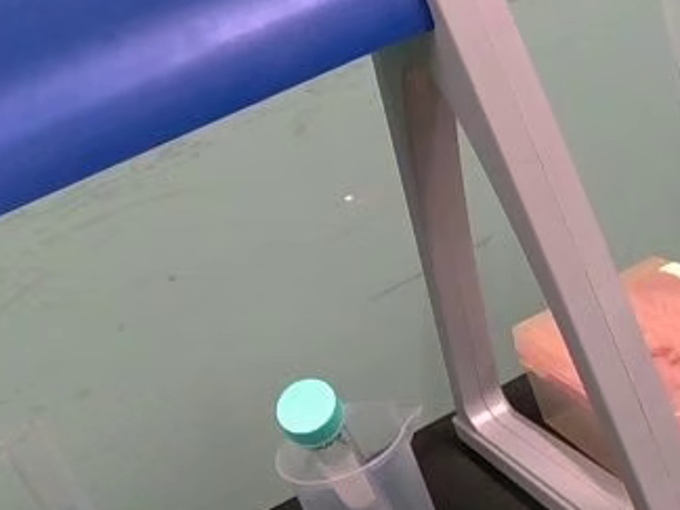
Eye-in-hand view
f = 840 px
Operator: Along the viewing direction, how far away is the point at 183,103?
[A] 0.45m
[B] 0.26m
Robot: [B] 0.26m
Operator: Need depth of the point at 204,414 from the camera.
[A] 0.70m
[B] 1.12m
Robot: [A] 0.70m
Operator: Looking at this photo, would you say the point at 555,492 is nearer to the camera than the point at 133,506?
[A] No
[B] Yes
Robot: [B] Yes
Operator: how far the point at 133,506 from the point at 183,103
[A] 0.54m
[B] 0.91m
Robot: [A] 0.54m
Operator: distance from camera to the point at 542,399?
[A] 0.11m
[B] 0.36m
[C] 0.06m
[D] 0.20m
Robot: [B] 0.36m
